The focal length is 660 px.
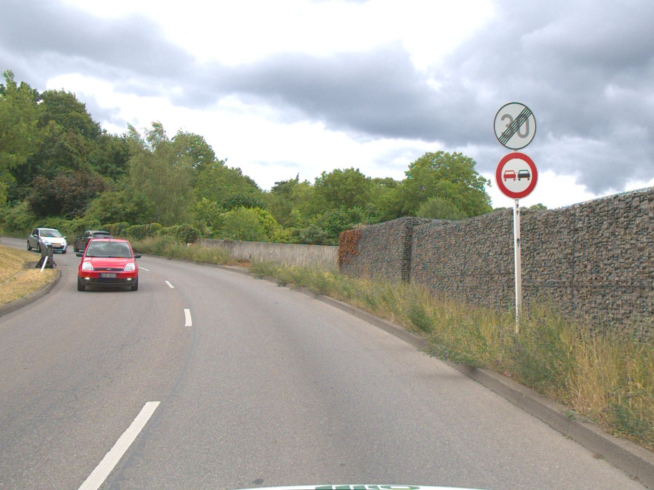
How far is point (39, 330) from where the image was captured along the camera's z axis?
1144 centimetres

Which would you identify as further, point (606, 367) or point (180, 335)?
point (180, 335)

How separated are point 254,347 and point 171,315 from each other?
4.73 meters

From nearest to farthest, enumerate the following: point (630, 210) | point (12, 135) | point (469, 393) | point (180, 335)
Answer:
1. point (469, 393)
2. point (630, 210)
3. point (180, 335)
4. point (12, 135)

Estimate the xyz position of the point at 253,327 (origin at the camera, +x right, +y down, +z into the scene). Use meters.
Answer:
(-1.33, 1.43, 11.95)

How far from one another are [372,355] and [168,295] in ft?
35.0

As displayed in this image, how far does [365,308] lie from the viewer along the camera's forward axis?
46.5 ft

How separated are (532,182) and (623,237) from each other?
4.54 feet

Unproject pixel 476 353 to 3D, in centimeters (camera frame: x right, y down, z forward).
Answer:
(177, 123, 782)

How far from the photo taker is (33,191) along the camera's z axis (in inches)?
2835

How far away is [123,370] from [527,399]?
4.78m

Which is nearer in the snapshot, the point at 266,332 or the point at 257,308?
the point at 266,332

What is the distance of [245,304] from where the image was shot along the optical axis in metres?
16.1

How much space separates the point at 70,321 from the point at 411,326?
6951 millimetres

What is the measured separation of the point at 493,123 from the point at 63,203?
58646 mm

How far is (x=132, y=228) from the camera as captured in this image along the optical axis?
50.2 metres

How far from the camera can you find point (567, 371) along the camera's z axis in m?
6.01

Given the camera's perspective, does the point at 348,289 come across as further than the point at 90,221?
No

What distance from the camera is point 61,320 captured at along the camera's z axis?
513 inches

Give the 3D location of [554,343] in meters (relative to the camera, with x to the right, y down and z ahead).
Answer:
(2.04, 0.84, 5.91)

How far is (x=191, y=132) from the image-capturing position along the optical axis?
6141cm

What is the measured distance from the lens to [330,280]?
19208mm

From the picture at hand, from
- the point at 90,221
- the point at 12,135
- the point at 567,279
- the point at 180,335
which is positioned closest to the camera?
the point at 567,279
